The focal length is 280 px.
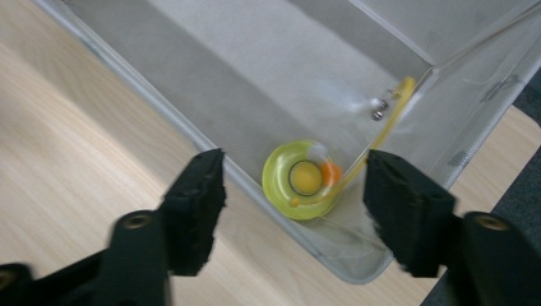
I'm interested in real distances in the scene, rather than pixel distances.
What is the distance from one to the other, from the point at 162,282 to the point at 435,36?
1.253ft

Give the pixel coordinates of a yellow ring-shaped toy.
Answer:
(300, 179)

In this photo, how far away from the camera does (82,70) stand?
0.376m

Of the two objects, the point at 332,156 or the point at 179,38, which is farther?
the point at 179,38

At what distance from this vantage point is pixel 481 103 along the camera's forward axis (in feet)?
0.597

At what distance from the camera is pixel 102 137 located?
0.364 meters

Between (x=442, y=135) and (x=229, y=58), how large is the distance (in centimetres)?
27.0

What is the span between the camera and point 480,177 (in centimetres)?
34.3

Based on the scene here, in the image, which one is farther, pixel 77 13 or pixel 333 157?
pixel 77 13

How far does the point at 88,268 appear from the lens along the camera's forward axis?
0.062 m

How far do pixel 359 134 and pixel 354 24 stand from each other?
148 mm

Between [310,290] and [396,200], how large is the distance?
296 millimetres

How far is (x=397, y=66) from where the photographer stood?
0.359 meters

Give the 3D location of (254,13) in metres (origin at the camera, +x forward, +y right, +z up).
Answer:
(0.375, -0.021, 0.189)

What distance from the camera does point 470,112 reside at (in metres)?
0.188

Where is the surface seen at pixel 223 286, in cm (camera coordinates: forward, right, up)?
(33.8, -5.6, -16.3)

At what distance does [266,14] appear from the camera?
37.4 cm
